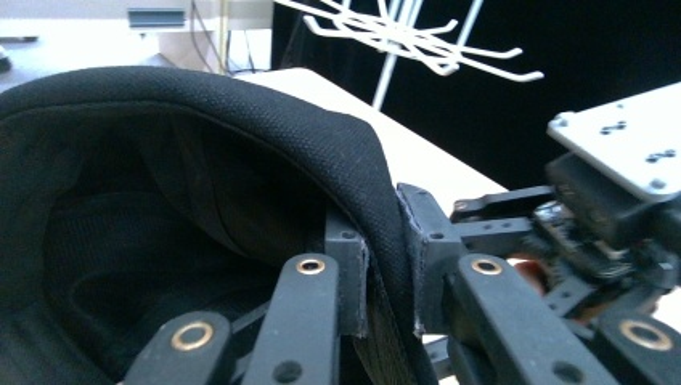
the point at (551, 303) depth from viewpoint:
15.7 centimetres
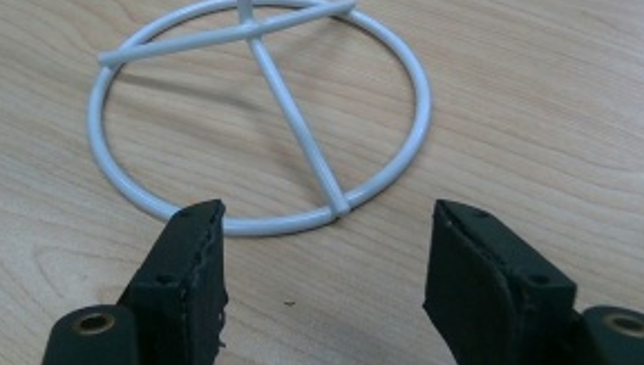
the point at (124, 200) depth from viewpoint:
16.3 centimetres
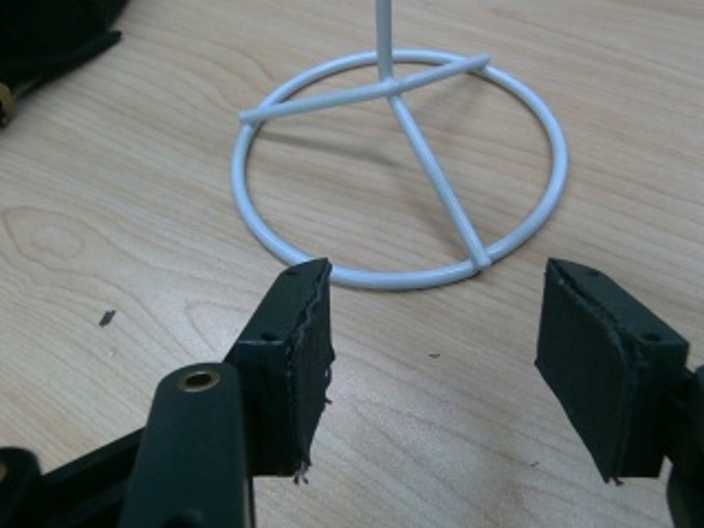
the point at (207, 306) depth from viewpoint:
16.5 centimetres
